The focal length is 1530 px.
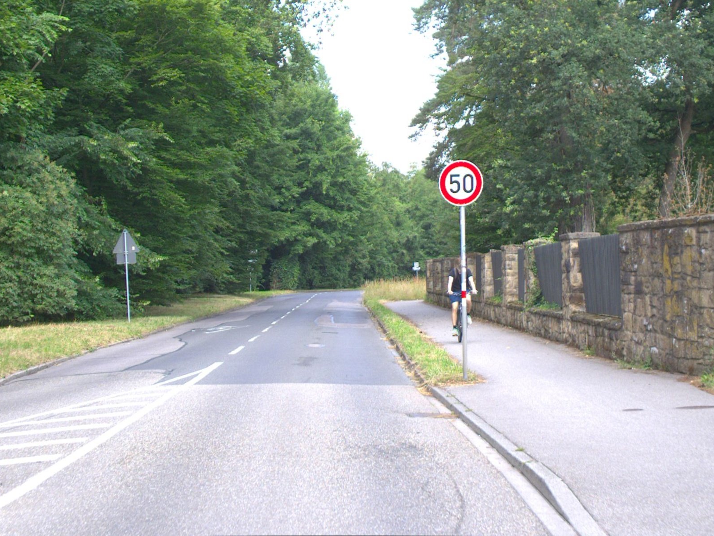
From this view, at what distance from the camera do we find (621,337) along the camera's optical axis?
23.6m

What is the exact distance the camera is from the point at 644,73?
4488cm

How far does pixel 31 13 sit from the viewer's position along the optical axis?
41.5m

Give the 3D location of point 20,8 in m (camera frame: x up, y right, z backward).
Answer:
(7.01, -9.17, -41.43)

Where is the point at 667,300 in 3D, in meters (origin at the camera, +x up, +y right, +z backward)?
(-0.44, 4.17, -20.66)

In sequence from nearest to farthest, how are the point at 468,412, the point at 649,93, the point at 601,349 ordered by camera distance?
the point at 468,412 → the point at 601,349 → the point at 649,93

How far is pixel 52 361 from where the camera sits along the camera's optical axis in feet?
91.2

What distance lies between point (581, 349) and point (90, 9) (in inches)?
1071

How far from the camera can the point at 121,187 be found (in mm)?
53587

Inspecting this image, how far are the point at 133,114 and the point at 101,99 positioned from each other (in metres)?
1.76

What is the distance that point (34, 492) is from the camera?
388 inches

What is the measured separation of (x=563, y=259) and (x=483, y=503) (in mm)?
22700

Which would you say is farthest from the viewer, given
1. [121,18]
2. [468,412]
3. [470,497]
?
[121,18]

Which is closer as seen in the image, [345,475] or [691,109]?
[345,475]

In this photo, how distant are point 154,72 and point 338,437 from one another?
4933cm

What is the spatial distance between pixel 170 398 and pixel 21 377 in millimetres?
7741

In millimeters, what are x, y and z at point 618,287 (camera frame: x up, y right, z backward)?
(-323, 4325, -25415)

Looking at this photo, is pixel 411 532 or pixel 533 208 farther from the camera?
pixel 533 208

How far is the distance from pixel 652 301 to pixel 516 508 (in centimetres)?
1253

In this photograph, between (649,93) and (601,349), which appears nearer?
(601,349)

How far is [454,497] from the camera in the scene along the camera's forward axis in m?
9.71

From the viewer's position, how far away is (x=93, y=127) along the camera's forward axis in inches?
2055

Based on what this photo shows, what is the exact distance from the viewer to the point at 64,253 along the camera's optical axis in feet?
139
